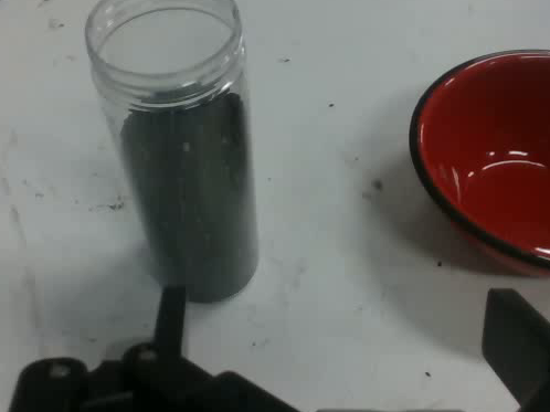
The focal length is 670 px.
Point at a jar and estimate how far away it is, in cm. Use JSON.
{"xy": [166, 45], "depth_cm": 25.8}
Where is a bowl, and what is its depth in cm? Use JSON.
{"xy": [492, 128], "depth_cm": 42.3}
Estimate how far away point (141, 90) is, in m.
0.26
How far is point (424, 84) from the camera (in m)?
0.48
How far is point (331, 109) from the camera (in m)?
0.47
